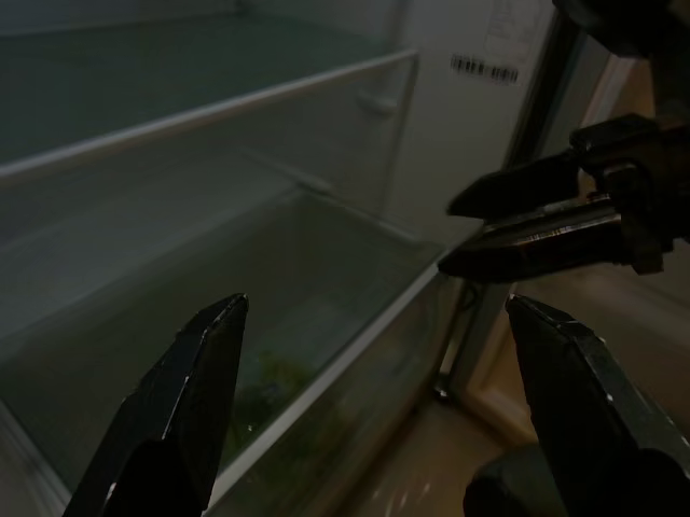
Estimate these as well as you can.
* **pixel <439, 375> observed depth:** 694 millimeters
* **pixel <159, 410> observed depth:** 67 millimeters
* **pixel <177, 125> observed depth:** 255 millimeters
